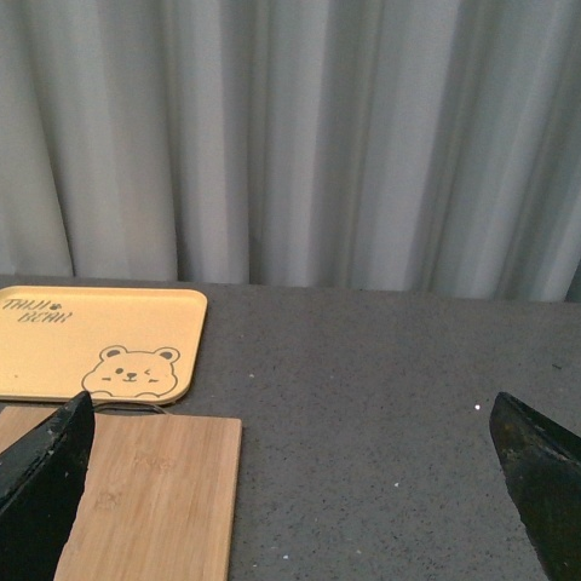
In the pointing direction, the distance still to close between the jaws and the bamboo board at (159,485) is 19.0 cm.
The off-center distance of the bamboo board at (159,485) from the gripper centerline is 7.8 cm to the left.
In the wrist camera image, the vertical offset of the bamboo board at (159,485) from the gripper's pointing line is 26.5 cm down.
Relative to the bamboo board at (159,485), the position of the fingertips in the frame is higher.
